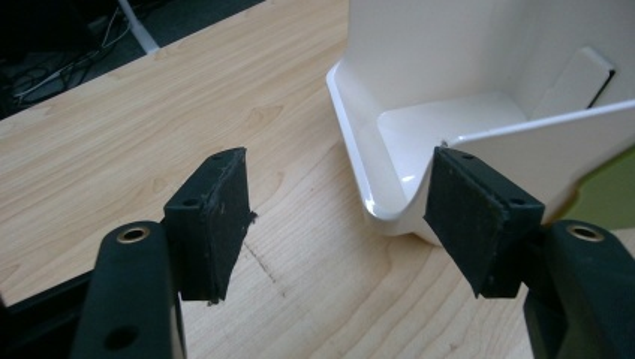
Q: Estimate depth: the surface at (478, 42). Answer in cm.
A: roughly 24.6cm
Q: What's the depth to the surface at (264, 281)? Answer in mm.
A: roughly 205mm
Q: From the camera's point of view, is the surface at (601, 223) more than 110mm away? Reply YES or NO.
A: YES
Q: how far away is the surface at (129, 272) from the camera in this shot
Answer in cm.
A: roughly 6.1cm
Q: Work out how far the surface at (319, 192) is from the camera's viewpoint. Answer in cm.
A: roughly 24.2cm
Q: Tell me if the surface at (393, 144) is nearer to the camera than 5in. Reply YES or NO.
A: NO
